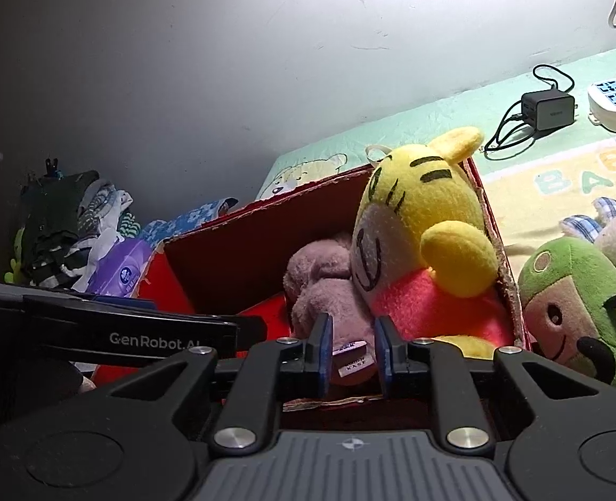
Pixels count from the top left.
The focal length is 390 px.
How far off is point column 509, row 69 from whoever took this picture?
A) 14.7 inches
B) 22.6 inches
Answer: B) 22.6 inches
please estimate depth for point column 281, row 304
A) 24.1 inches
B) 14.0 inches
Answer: B) 14.0 inches
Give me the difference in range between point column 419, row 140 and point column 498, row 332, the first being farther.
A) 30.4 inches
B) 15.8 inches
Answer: B) 15.8 inches
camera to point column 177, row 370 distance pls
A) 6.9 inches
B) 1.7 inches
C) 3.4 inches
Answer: C) 3.4 inches
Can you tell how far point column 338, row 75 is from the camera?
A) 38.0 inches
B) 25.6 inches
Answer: B) 25.6 inches
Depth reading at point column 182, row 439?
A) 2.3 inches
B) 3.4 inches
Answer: A) 2.3 inches
